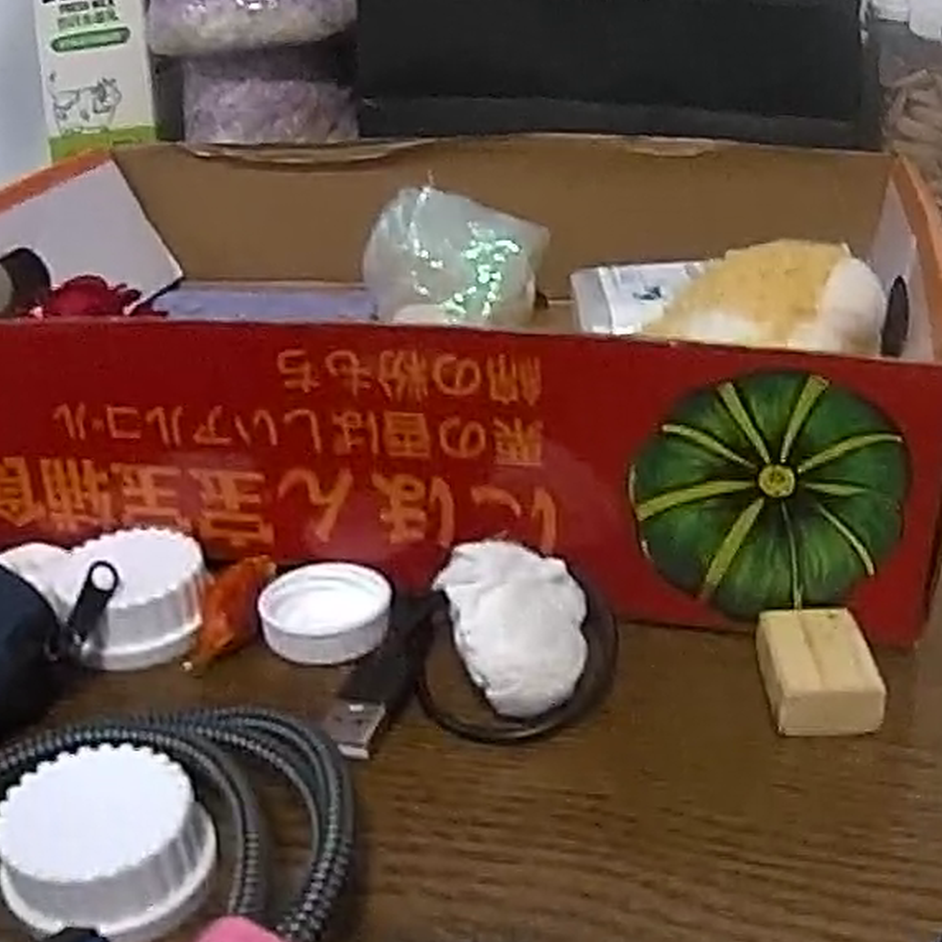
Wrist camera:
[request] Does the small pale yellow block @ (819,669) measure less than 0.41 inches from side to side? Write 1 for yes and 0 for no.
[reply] 0
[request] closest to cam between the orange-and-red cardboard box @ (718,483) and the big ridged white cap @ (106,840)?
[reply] the big ridged white cap
